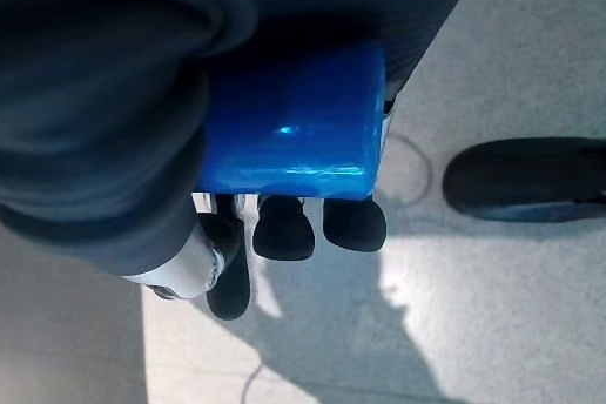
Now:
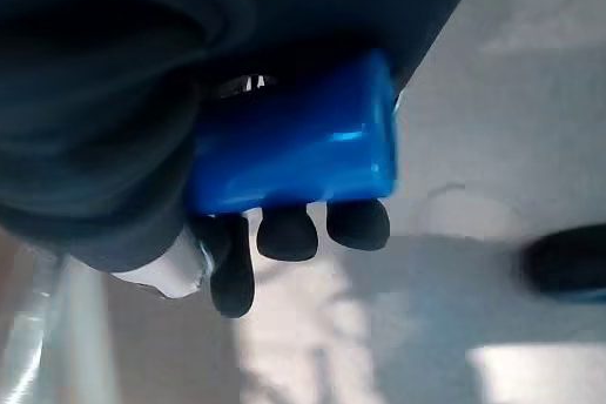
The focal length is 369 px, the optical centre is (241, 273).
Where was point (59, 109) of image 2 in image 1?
on the gripper
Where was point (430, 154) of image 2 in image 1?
hidden
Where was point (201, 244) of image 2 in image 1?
on the gripper
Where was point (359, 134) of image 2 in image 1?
moved
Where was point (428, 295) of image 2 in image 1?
hidden
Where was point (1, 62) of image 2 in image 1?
on the gripper
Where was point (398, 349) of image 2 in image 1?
hidden
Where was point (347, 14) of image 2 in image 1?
on the gripper
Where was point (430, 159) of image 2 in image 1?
hidden
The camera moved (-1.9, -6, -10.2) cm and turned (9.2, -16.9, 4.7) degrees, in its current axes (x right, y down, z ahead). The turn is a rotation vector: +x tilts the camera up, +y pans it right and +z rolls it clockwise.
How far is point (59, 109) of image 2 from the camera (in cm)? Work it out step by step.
In image 1: it moves with the camera, so can't triangulate
Estimated depth ≈ 4.8 cm
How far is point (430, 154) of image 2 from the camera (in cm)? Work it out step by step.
In image 1: hidden, so can't triangulate
Estimated depth ≈ 40.1 cm
